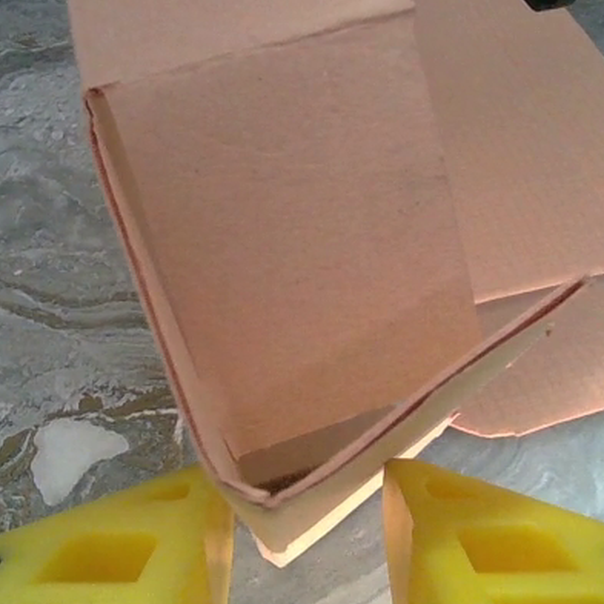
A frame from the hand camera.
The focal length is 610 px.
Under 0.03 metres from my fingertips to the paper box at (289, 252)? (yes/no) No
